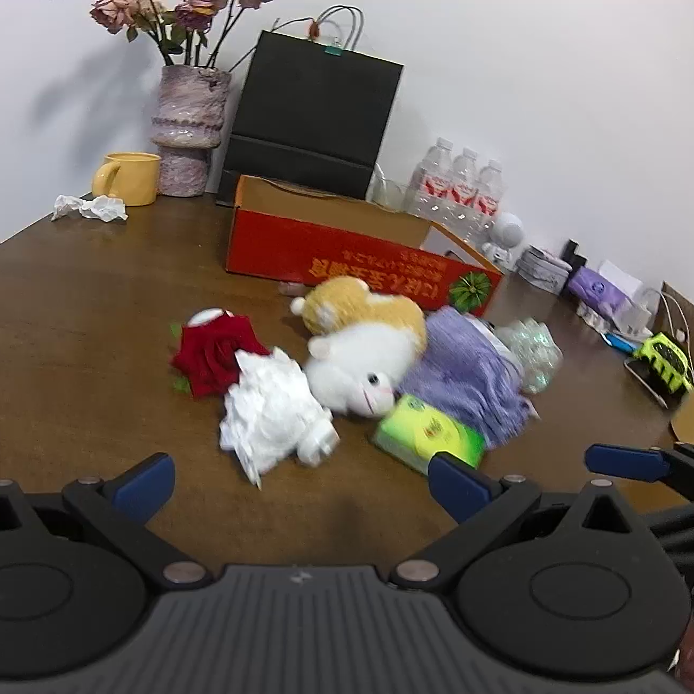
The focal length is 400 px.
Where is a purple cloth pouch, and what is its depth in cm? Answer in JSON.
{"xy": [587, 285], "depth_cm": 67.8}
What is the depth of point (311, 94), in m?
0.560
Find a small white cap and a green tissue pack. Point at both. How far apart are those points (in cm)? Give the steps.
Small white cap: pixel (317, 444), depth ~ 20.8 cm
Green tissue pack: pixel (415, 432), depth ~ 23.4 cm
Difference in the image plane ~ 6.1 cm
Depth difference = 23.4 - 20.8 = 2.6 cm
Total distance = sqrt(difference in the image plane**2 + depth difference**2) = sqrt(6.1**2 + 2.6**2) = 6.6 cm
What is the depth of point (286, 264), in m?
0.410
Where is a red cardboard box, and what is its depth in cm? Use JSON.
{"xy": [291, 232], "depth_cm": 38.7}
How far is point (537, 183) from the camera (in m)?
0.741
